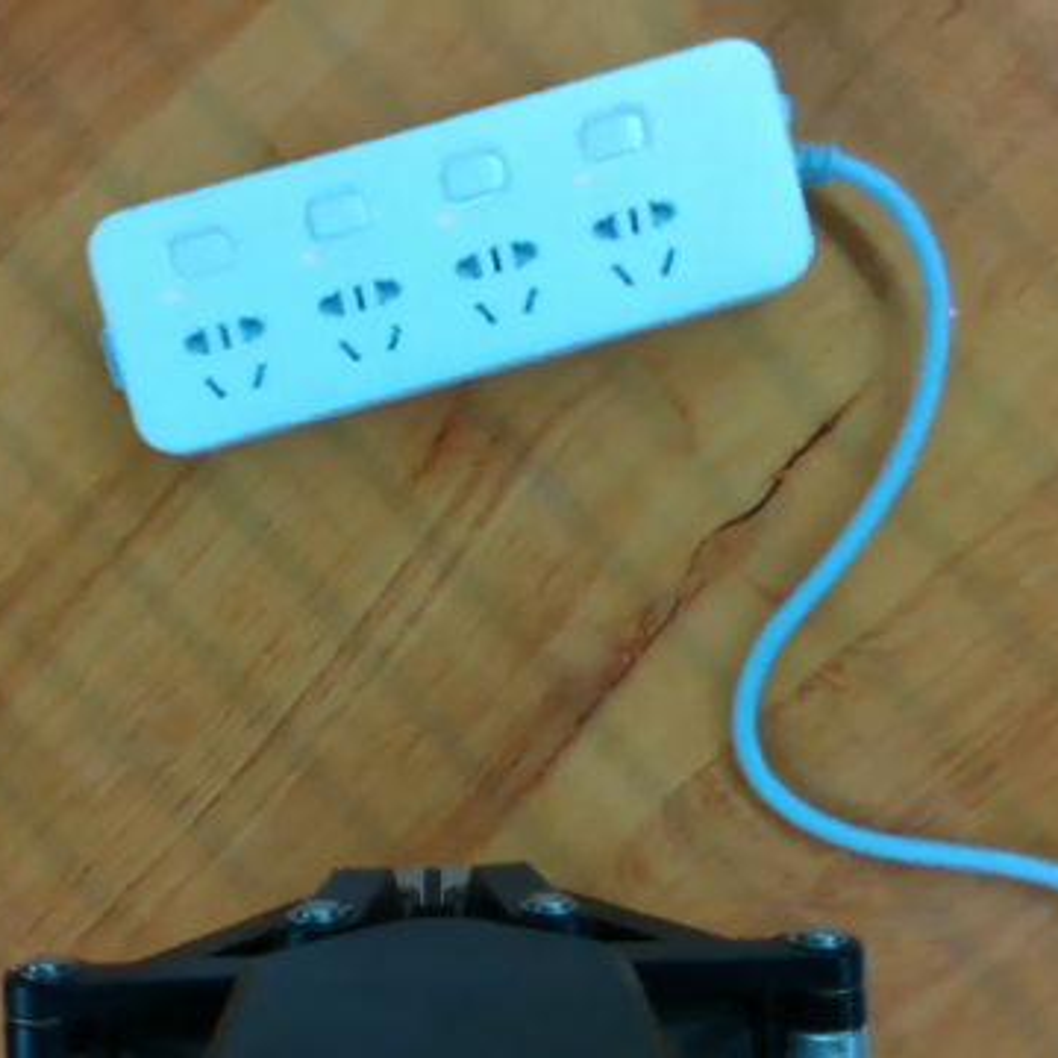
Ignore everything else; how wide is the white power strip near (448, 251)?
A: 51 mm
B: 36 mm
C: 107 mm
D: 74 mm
D
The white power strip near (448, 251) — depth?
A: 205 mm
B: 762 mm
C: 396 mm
C
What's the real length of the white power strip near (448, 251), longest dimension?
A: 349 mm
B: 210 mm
B
